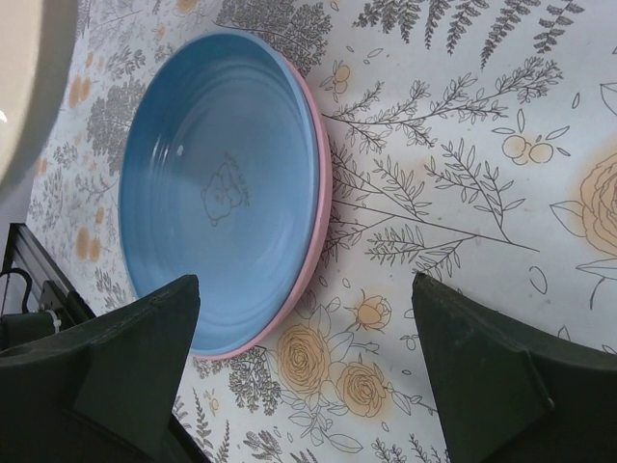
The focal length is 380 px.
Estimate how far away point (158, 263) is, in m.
0.287
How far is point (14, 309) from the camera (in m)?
0.632
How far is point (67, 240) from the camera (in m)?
0.484
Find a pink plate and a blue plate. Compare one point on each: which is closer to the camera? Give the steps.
Pink plate: pixel (324, 202), depth ~ 18.0 cm
Blue plate: pixel (219, 178), depth ~ 25.8 cm
Comparison: 18.0 < 25.8
Closer to the camera: pink plate
